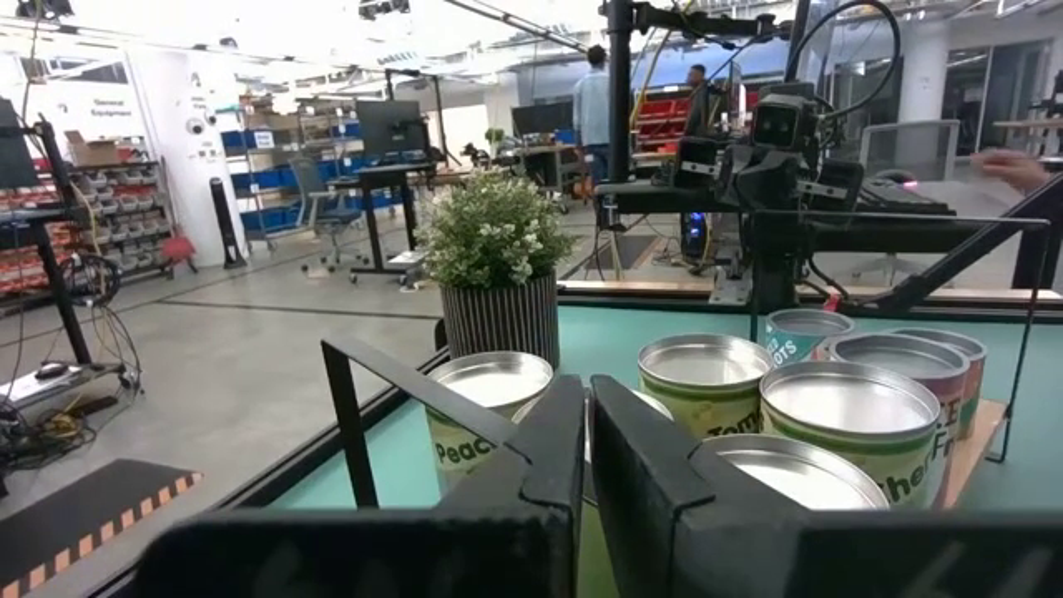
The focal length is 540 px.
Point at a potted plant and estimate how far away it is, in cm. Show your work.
Position in the image: (495, 243)
Edges: (425, 259), (553, 271)
Size in pixels = √((553 − 425)² + (271 − 259)²) = 129 px
True size ≈ 13.8 cm
Depth = focal length × true size / size in pixels = 540 × 13.8 / 129 = 57.8 cm
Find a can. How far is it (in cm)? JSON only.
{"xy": [851, 407], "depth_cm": 22.7}
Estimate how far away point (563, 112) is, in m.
5.219
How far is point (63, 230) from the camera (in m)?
3.003
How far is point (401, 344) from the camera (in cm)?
319.9
